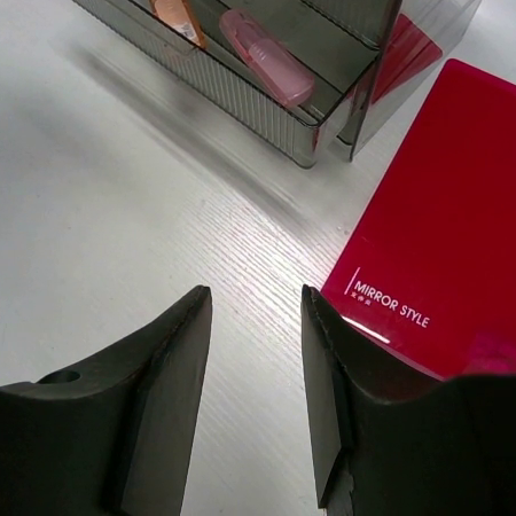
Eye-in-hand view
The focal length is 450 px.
Is the fingertip distance to the pink marker shorter than 300 mm? (yes/no)
Answer: Yes
Lateral shift needed to align the end effector with the red notebook at (492,257), in millimeters? Leave out the unit. Count right as positive.
Answer: 158
depth of the red notebook at (492,257)
(in millimeters) Leave out the unit.
Answer: 312
